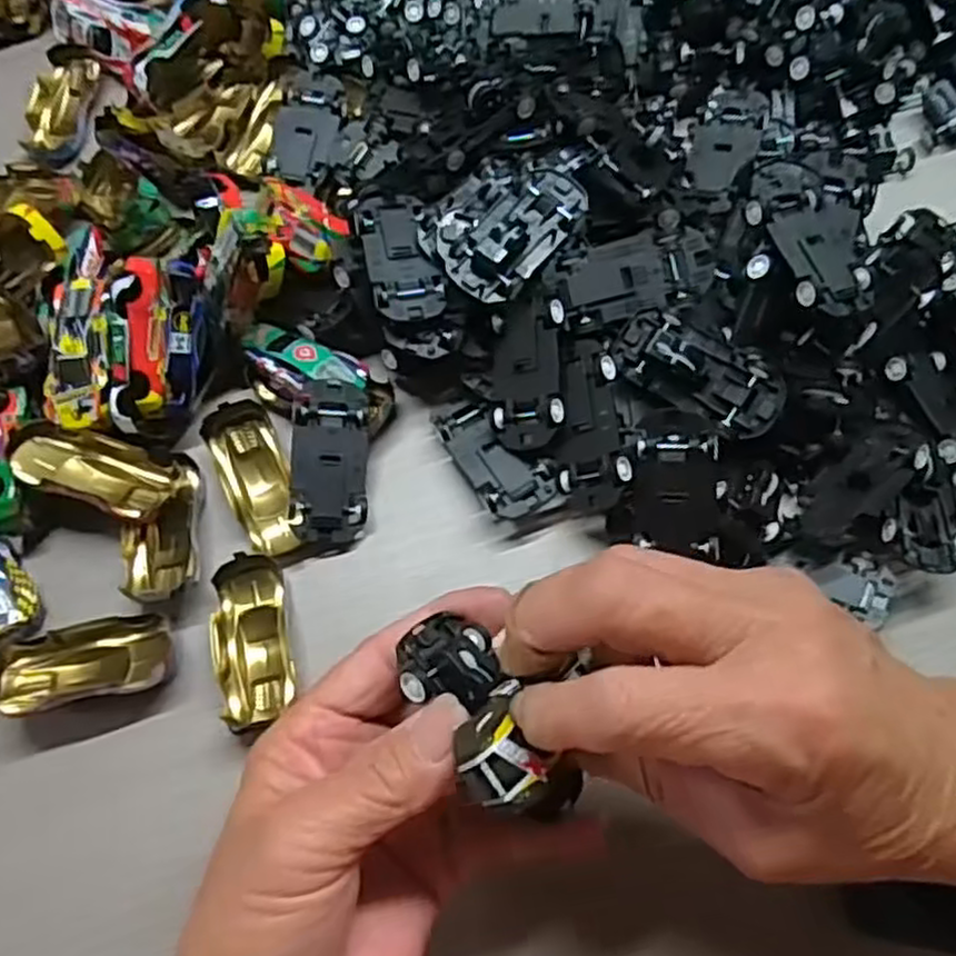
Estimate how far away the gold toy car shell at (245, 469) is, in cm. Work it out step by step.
Endpoints: (225, 402), (286, 556)
Real size ≈ 6.7 cm
Size in pixels = √((286 − 225)² + (556 − 402)²) = 166 px
Focal length ≈ 810 px
Distance from the camera = focal length × real size / size in pixels = 810 × 6.7 / 166 = 32.7 cm
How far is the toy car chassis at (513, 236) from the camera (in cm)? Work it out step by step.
Endpoints: (451, 283), (563, 172)
Real size ≈ 6.2 cm
Size in pixels = √((563 − 451)² + (283 − 172)²) = 158 px
Distance from the camera = focal length × real size / size in pixels = 810 × 6.2 / 158 = 31.8 cm
